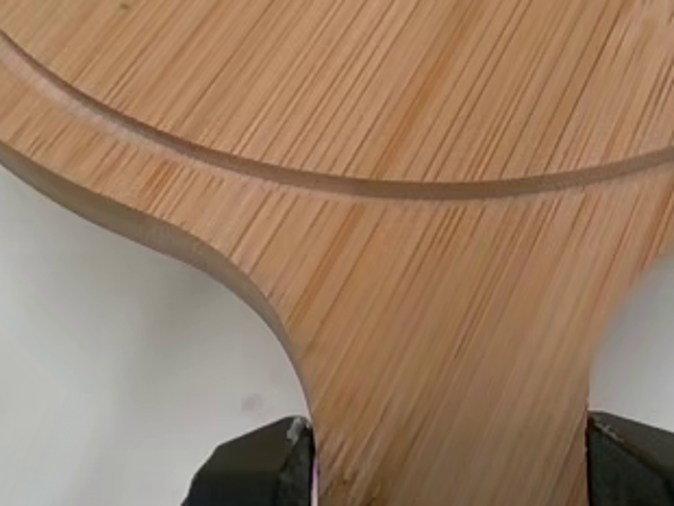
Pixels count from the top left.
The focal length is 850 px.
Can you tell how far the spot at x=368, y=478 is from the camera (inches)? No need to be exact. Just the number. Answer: 4
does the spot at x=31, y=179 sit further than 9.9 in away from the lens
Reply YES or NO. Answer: NO
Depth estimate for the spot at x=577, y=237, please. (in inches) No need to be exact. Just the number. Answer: 4
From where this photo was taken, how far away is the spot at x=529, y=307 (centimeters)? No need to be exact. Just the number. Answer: 10
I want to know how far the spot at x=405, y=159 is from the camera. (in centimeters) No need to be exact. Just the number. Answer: 11
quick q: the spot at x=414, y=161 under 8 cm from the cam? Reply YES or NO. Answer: NO
